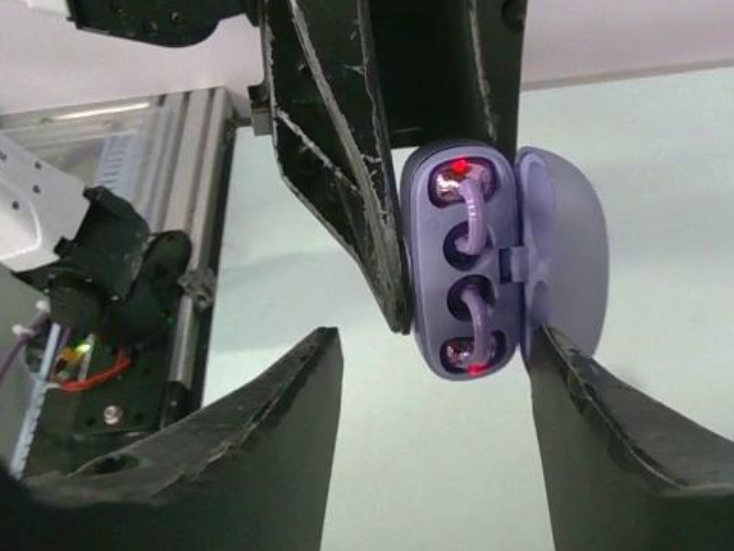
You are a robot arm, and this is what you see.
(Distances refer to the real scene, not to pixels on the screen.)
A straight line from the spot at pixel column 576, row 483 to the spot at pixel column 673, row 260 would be 51 cm long.
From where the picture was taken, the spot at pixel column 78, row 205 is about 49 cm away.
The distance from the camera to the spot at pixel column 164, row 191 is 70 cm.
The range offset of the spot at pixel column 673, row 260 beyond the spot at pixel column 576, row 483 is 45 cm.
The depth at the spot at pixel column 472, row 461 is 49 cm.
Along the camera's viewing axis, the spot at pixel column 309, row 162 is 20 cm out.
